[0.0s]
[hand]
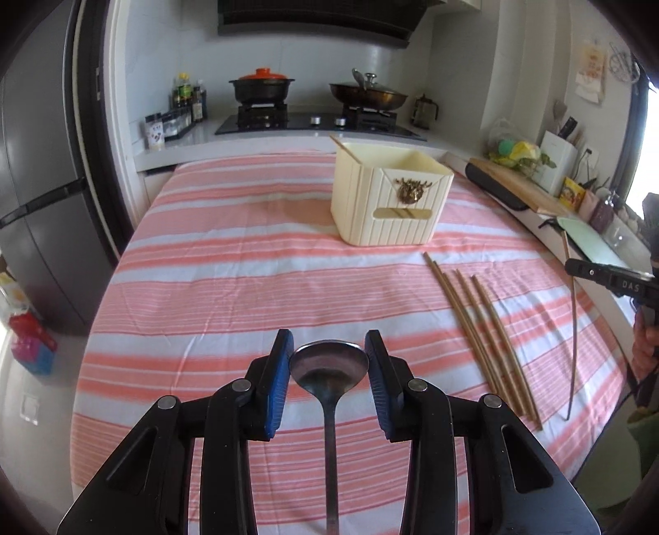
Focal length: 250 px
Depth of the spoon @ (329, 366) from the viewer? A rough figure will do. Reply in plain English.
From the look of it, the spoon @ (329, 366) is 4 in from the camera.
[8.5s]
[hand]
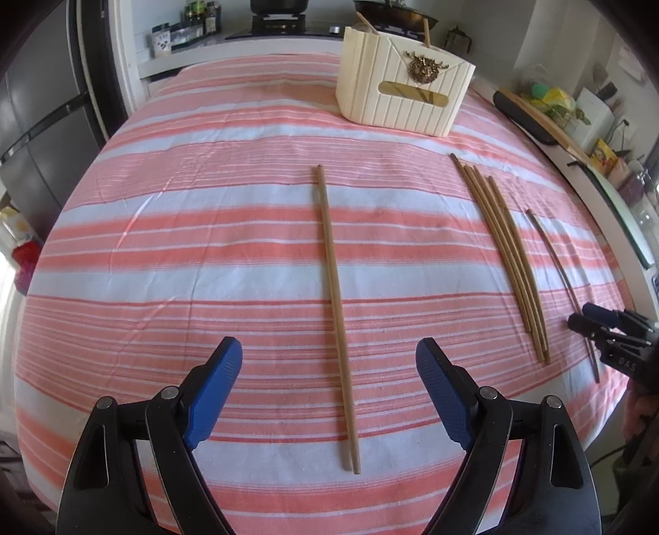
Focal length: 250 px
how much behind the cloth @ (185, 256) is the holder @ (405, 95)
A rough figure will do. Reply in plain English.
The camera's distance to the holder @ (405, 95) is greater than its distance to the cloth @ (185, 256) by 3 in.
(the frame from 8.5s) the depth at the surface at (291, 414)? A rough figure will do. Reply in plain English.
Looking through the camera, the surface at (291, 414) is about 5 in away.
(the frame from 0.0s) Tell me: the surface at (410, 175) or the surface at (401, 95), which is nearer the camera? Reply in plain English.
Comparing how far the surface at (410, 175) and the surface at (401, 95) are from the camera, the nearer is the surface at (410, 175).
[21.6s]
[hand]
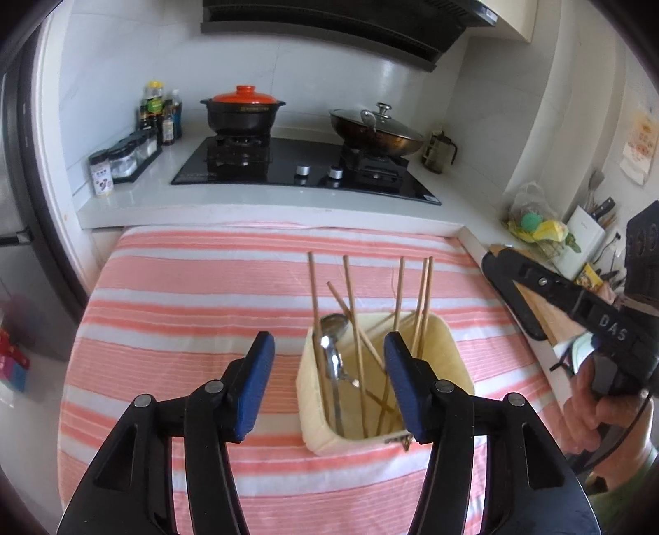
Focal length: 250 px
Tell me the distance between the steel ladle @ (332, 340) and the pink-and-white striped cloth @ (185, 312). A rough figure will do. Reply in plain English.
A straight line from the steel ladle @ (332, 340) to the pink-and-white striped cloth @ (185, 312) would be 10 in long.
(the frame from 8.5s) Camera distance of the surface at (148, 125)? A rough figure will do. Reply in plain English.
The distance from the camera to the surface at (148, 125) is 10 in.
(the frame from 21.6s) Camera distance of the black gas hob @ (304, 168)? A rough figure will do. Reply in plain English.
The z-distance from the camera to the black gas hob @ (304, 168) is 24 in.
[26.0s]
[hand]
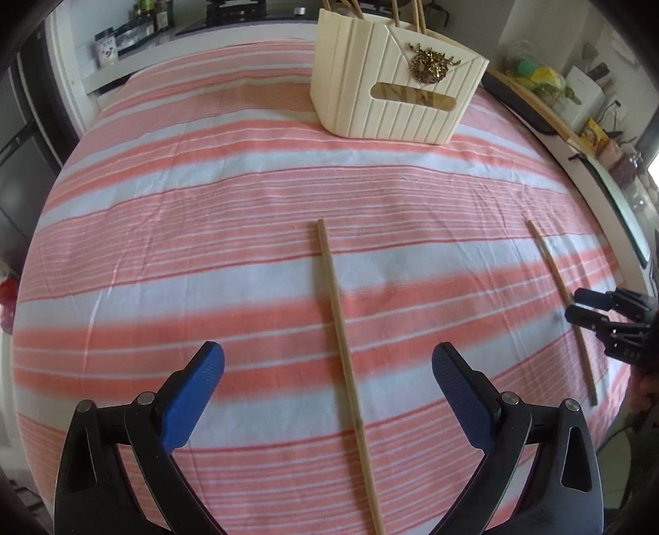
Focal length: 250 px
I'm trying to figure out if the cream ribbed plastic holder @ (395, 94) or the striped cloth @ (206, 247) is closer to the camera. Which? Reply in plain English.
Between the cream ribbed plastic holder @ (395, 94) and the striped cloth @ (206, 247), the one that comes first in depth is the striped cloth.
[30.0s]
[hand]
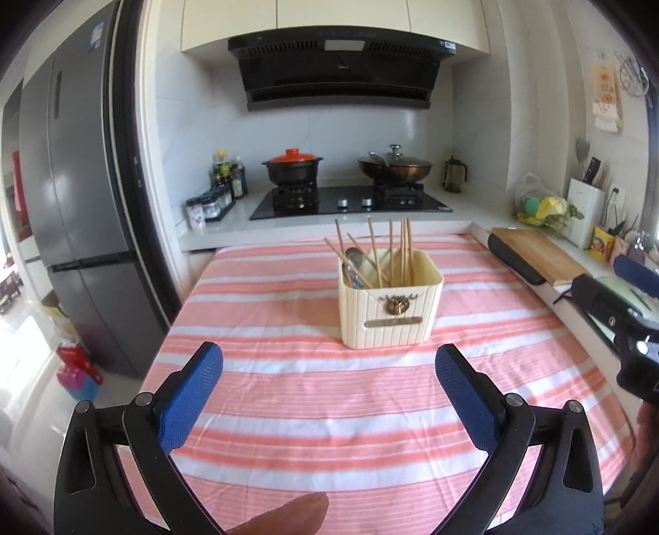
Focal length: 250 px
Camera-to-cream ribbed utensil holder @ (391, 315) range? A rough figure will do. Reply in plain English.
Relative to the camera, the cream ribbed utensil holder @ (391, 315) sits at a depth of 15 in.
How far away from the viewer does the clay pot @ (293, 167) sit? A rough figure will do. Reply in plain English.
The distance between the lens and the clay pot @ (293, 167) is 36 in.
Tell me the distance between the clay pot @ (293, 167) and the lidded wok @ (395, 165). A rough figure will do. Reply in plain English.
From the clay pot @ (293, 167) to the lidded wok @ (395, 165) it is 15 in.
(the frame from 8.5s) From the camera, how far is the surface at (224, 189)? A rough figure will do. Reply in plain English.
The camera sees the surface at (224, 189) at a depth of 8 in.
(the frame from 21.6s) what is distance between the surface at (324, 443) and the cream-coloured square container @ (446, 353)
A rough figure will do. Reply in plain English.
A string stretched from the surface at (324, 443) to the cream-coloured square container @ (446, 353) would measure 6 in.
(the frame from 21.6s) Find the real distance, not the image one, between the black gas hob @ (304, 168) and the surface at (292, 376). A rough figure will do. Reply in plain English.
distance from the black gas hob @ (304, 168) to the surface at (292, 376) is roughly 19 in
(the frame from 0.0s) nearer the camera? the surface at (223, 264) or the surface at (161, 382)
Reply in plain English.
Looking at the surface at (223, 264) and the surface at (161, 382), the camera sits closer to the surface at (161, 382).
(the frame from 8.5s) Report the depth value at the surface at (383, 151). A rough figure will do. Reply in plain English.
The distance between the lens and the surface at (383, 151) is 10 in.
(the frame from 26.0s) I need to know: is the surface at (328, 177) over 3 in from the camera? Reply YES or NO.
YES.
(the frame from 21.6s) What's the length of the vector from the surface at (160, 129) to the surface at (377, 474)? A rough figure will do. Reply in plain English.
The real-world distance between the surface at (160, 129) and the surface at (377, 474) is approximately 42 in.
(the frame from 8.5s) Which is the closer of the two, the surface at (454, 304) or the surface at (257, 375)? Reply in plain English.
Between the surface at (454, 304) and the surface at (257, 375), the one more in the foreground is the surface at (257, 375).
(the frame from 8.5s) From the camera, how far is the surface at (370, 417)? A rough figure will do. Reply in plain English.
From the look of it, the surface at (370, 417) is 5 in from the camera.
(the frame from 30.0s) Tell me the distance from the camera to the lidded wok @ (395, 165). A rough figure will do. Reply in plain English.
The scene depth at the lidded wok @ (395, 165) is 34 in.
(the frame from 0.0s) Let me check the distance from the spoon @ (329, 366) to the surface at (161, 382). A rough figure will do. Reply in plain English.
The real-world distance between the spoon @ (329, 366) and the surface at (161, 382) is approximately 8 in.
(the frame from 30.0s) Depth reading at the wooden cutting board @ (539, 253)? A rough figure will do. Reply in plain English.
From where the picture was taken, the wooden cutting board @ (539, 253) is about 21 in away.
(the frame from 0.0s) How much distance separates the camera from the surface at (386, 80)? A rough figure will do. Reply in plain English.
From where the picture was taken, the surface at (386, 80) is about 40 in away.
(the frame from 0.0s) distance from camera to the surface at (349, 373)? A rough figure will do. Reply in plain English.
The z-distance from the camera to the surface at (349, 373) is 4 in.
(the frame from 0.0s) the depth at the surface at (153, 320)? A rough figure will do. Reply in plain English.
The surface at (153, 320) is at a depth of 9 in.
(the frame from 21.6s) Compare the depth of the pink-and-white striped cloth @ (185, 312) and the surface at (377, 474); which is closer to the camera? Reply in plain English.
Comparing how far the pink-and-white striped cloth @ (185, 312) and the surface at (377, 474) are from the camera, the nearer is the surface at (377, 474).
